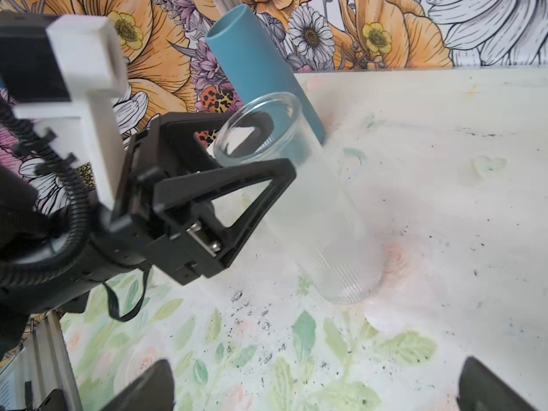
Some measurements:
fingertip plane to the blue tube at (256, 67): 0.365 meters
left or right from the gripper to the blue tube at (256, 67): Left
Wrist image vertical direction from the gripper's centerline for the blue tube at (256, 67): Up
